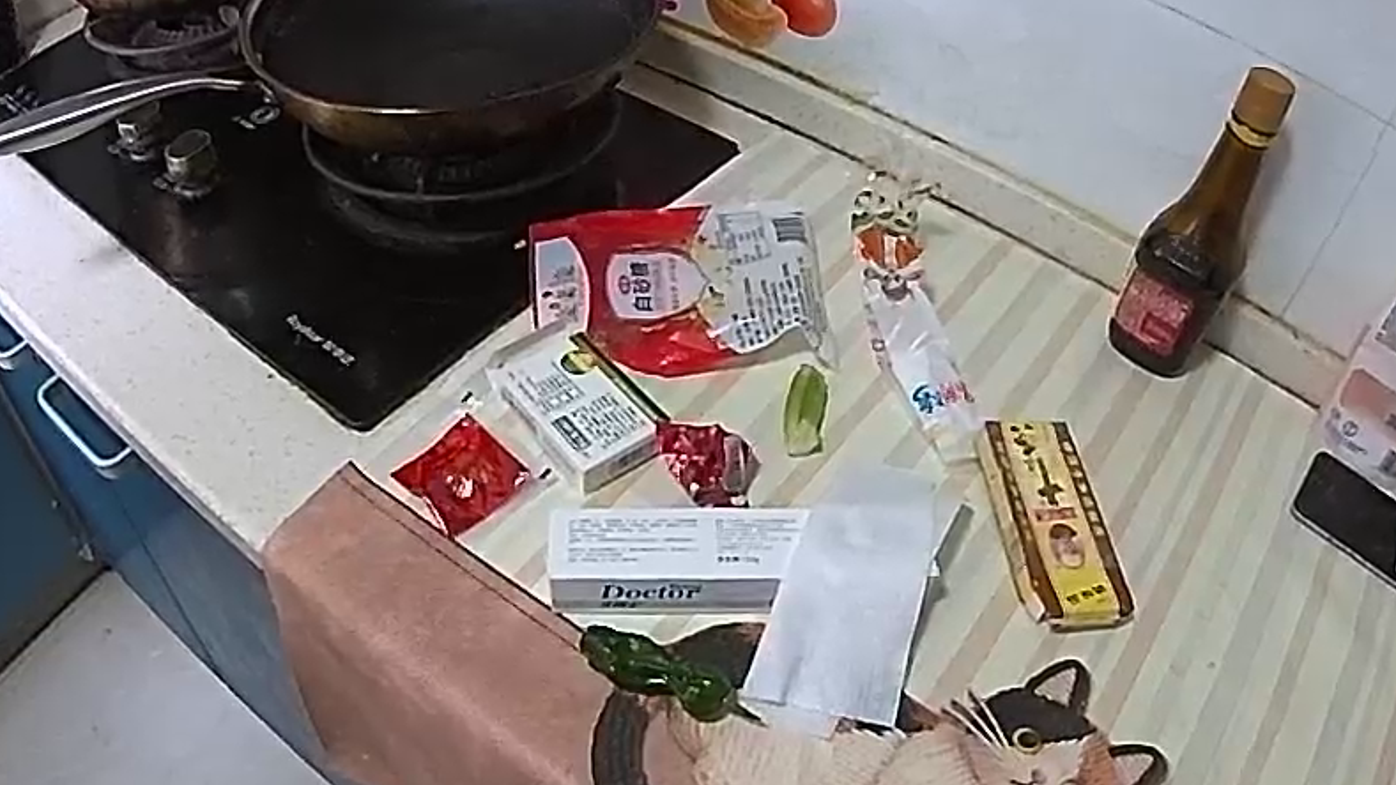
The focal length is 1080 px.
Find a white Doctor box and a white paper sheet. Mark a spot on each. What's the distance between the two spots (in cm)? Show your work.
White Doctor box: pixel (667, 561), depth ~ 58.1 cm
White paper sheet: pixel (853, 593), depth ~ 57.9 cm
Gap in the image plane ~ 10.2 cm
Depth gap = 58.1 - 57.9 = 0.2 cm
Total distance = sqrt(gap in the image plane**2 + depth gap**2) = sqrt(10.2**2 + 0.2**2) = 10.2 cm
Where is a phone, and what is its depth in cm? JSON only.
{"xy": [1382, 534], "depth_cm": 69.8}
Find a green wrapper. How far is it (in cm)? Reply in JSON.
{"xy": [650, 669], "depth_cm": 54.9}
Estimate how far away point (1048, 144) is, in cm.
78.2
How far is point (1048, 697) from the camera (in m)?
0.59
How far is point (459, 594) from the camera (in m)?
0.58
